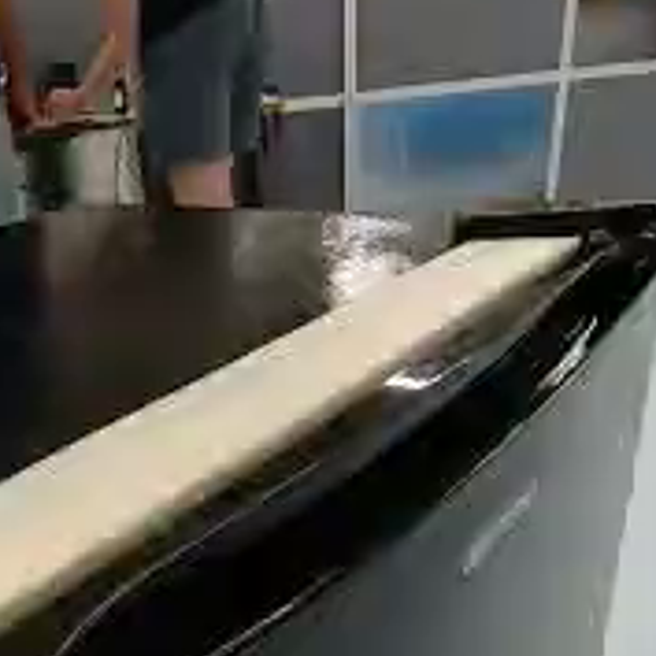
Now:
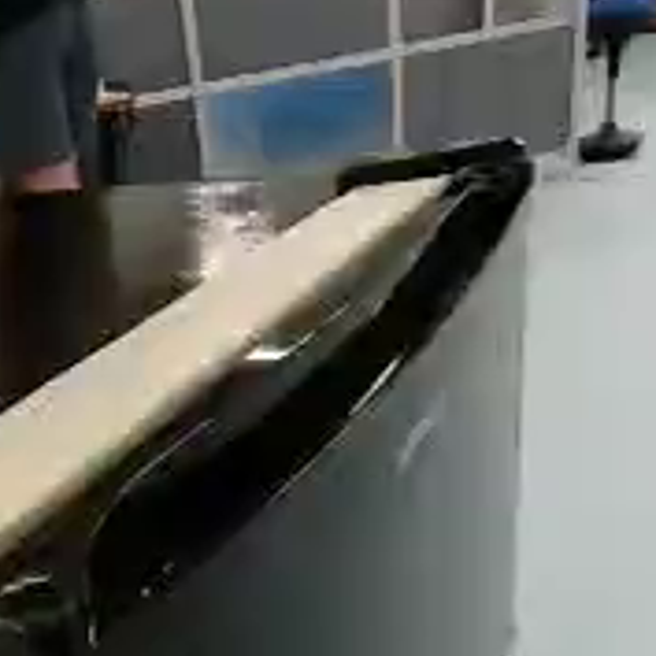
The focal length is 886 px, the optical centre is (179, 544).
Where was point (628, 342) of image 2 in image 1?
out of view
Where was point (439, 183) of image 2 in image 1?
[569, 244]
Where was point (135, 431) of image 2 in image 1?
[150, 518]
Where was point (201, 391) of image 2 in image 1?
[238, 474]
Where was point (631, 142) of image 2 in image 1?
out of view
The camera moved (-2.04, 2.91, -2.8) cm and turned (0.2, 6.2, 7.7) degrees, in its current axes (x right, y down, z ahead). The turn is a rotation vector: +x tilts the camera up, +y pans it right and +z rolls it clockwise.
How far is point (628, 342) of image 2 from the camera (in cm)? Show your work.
In image 1: out of view, so can't triangulate
Depth ≈ 226.3 cm
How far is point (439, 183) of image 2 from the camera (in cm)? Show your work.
In image 1: (569, 244)
Lens distortion: small
With the camera's turn undone = (569, 244) rotated by (-0.2, -6.2, -7.7) degrees = (418, 217)
Disparity in y = 217 - 183 = 34 px
Pixels from centre = 217 - 544 = -327 px
Depth = (focal length · move down - pixels from centre · move ahead) / disparity = (886 · 2.91 - (-327) · (-2.8)) / 34 = (2578.26 - 915.6) / 34 = 1662.66 / 34 = 48.9 cm
